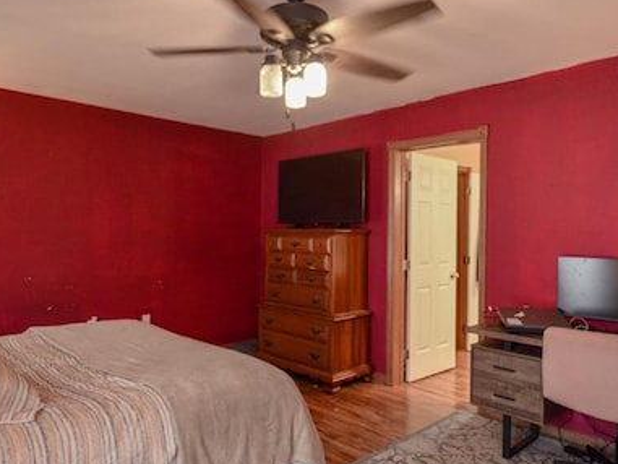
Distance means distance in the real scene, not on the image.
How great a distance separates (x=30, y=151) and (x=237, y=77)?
1853 mm

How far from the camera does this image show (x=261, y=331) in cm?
464

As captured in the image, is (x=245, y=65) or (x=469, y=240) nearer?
(x=245, y=65)

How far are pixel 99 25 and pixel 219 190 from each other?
2.61 meters

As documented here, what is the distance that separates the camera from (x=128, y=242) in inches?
172

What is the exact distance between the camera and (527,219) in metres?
3.46

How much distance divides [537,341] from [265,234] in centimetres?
282

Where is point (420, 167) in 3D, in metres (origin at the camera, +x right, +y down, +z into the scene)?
(1.01, -0.58, 4.40)

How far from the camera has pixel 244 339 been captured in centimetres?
522

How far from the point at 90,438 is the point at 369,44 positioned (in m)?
2.46

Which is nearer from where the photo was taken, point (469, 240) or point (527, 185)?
point (527, 185)

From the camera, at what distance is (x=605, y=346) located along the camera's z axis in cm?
228

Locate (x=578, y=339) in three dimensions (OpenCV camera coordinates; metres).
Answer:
(1.31, 0.53, 2.36)

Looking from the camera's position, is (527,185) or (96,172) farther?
(96,172)

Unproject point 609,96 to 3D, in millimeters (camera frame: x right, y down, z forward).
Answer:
(1879, -846, 3089)

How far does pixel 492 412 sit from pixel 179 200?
3.33 meters

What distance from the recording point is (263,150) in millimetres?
5475

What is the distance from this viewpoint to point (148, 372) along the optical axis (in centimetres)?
219

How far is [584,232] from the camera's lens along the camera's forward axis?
10.5 ft

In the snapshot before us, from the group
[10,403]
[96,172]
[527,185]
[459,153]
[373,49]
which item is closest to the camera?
[10,403]

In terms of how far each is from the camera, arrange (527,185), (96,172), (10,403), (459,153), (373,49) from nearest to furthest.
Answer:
(10,403) → (373,49) → (527,185) → (96,172) → (459,153)

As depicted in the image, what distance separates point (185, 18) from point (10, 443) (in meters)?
2.04

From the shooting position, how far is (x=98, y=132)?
165 inches
